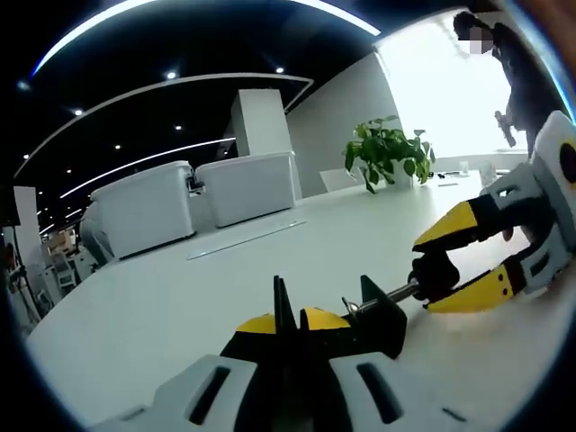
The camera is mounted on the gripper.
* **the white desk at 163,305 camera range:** 17.9 centimeters.
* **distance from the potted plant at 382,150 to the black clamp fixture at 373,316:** 71.1 centimeters.
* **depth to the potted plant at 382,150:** 64.1 centimeters.
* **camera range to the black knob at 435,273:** 8.6 centimeters.
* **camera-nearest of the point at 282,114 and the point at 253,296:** The point at 253,296.
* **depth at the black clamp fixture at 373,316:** 8.2 centimeters.
